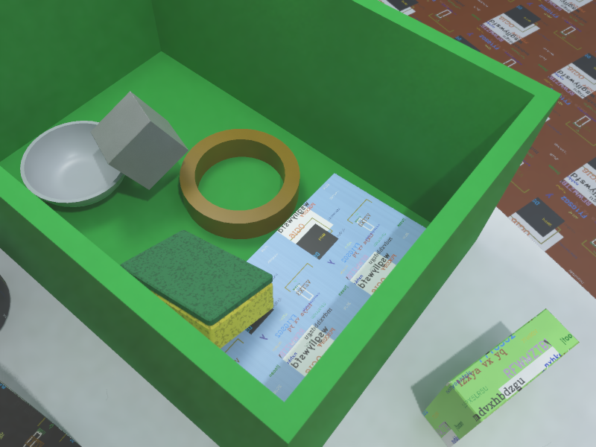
Along the camera's viewing axis, the cube located at (138, 141) is 42.0 centimetres out.
Of the pair the box located at (498, 376) and the spot at pixel (51, 75), the one farther out is the spot at pixel (51, 75).
Between the spot at pixel (173, 54) and the sponge located at (204, 284), the nearer to the camera turns out to be the sponge located at (204, 284).
Looking through the camera, the spot at pixel (152, 99) is about 55.7 centimetres away.
In camera coordinates, the spot at pixel (254, 135) has a depth of 50.5 centimetres.
